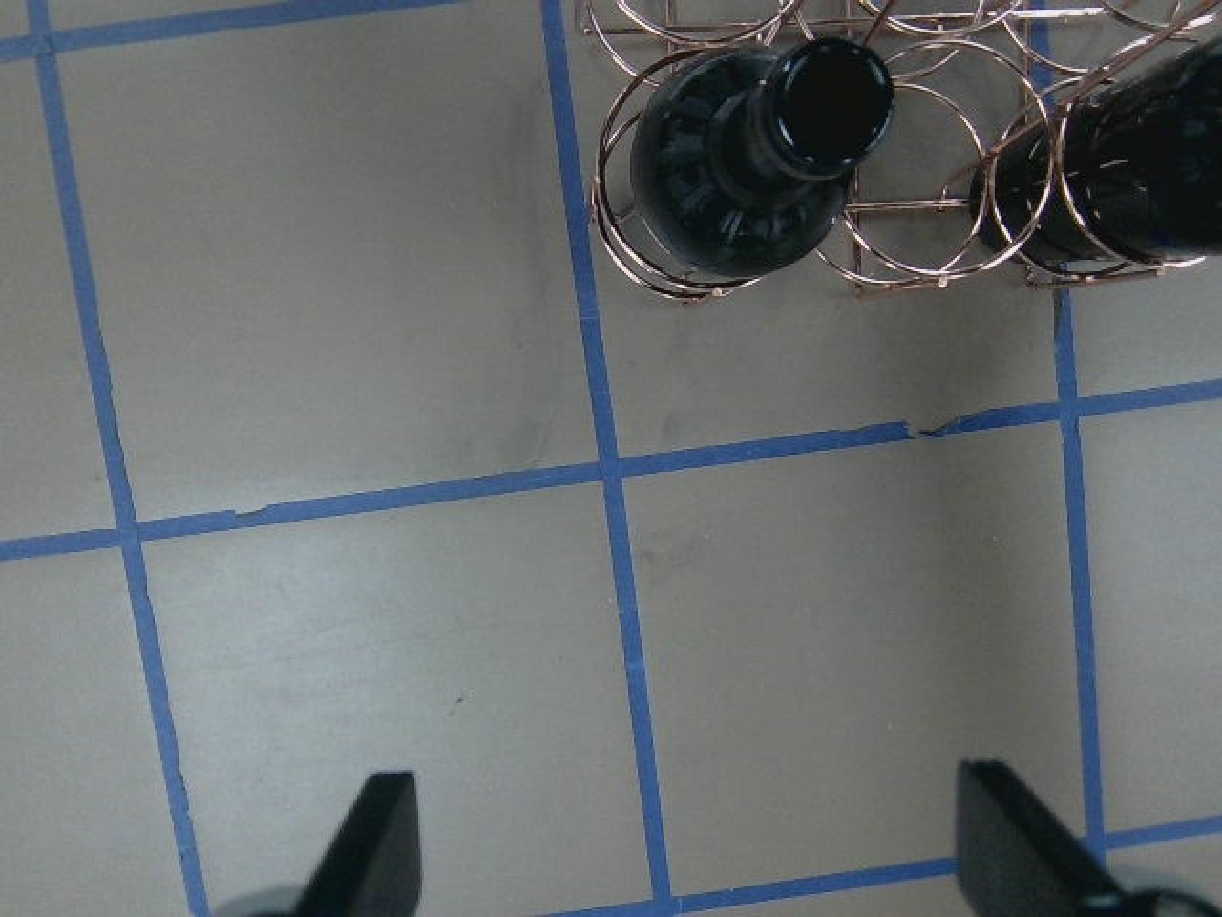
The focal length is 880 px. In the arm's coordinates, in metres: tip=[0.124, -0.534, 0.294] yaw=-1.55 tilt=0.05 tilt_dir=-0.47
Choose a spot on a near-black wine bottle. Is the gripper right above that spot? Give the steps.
Near-black wine bottle: at (753, 138)
Going straight down, the gripper lands at: (627, 545)
Error right in the picture ≈ 0.024 m
Error up in the picture ≈ 0.133 m
Picture right, in the arm's axes = (cos(yaw), sin(yaw)) = (cos(-1.55), sin(-1.55)) = (0.021, -1.000)
Picture up, in the arm's axes = (-sin(yaw), cos(yaw)) = (1.000, 0.021)
Move = error right · picture right + error up · picture up = 0.024 · (0.021, -1.000) + 0.133 · (1.000, 0.021) = (0.134, -0.021) m
Goal = tip + move = (0.124, -0.534) + (0.134, -0.021) = (0.258, -0.555) m
Length of the move = √(0.134² + (-0.021)²) = 0.136 m
Lined up (within 0.02 m)? 0.136 ≥ 0.02, so no
